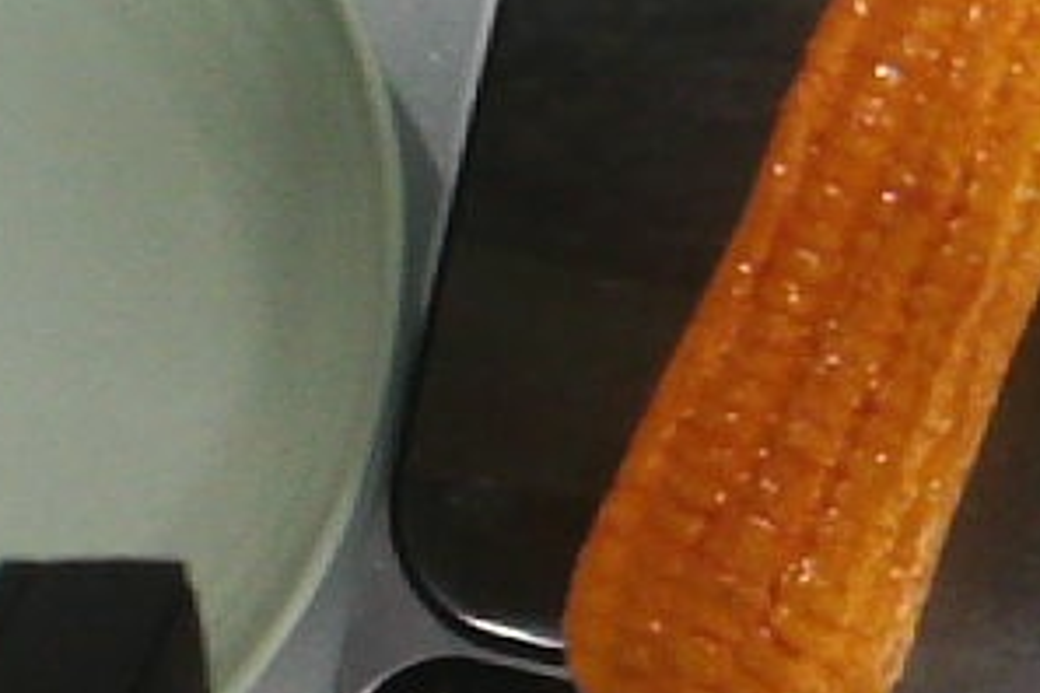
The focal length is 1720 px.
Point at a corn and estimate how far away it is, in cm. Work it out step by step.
Location: (765, 544)
Opposite edges: (735, 234), (1015, 346)
Span in pixels = √((1015 − 735)² + (346 − 234)²) = 302 px
Physical span ≈ 3.7 cm
Depth = focal length × physical span / span in pixels = 1720 × 3.7 / 302 = 21.1 cm
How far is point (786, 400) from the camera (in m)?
0.21
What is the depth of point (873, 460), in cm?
20.5
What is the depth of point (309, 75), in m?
0.28
